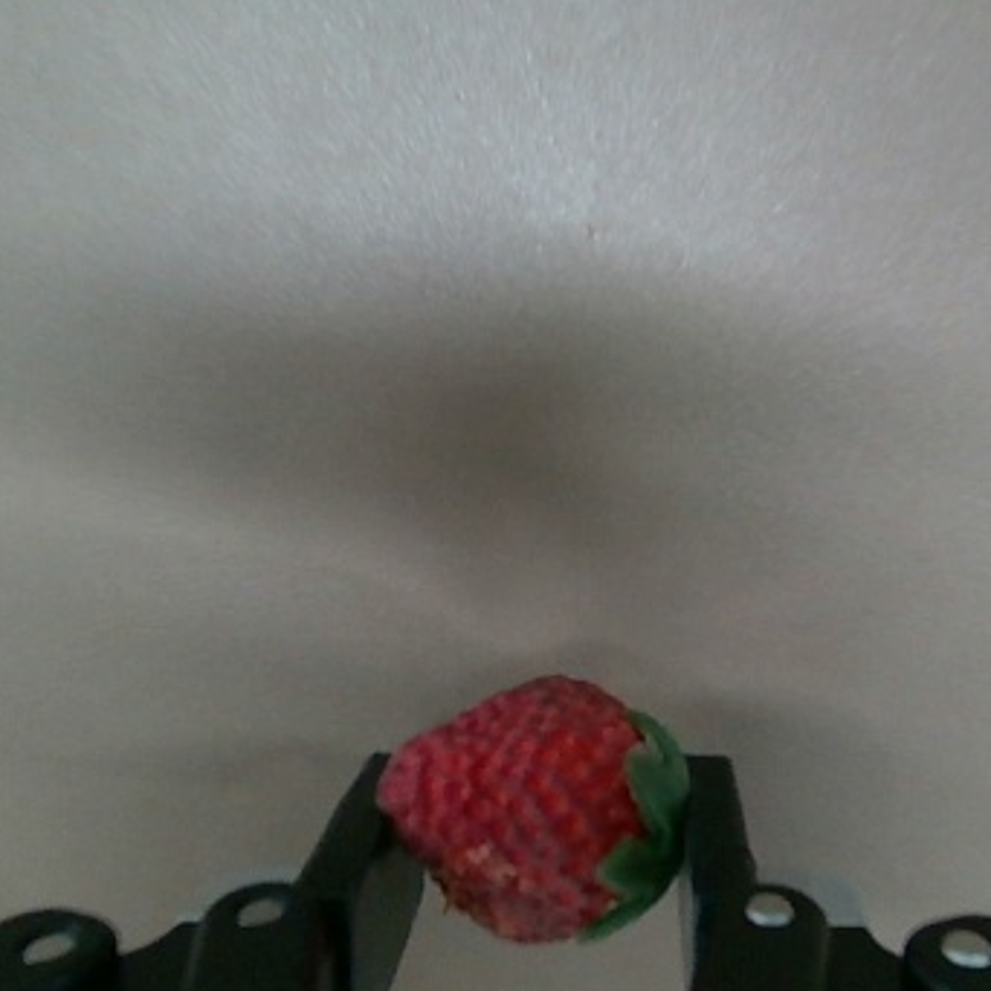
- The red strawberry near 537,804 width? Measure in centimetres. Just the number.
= 3
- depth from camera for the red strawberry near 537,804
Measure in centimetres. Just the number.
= 14
